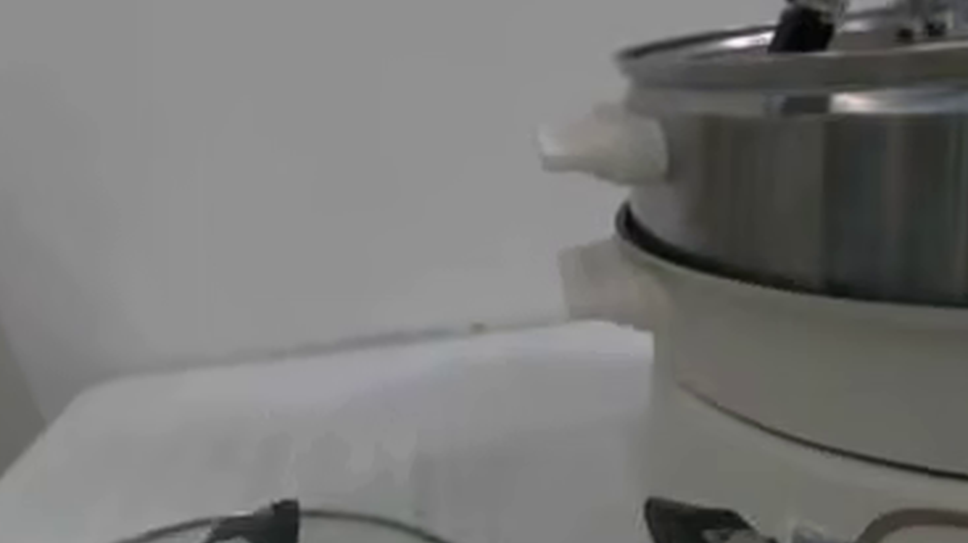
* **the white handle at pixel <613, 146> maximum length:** 2 inches
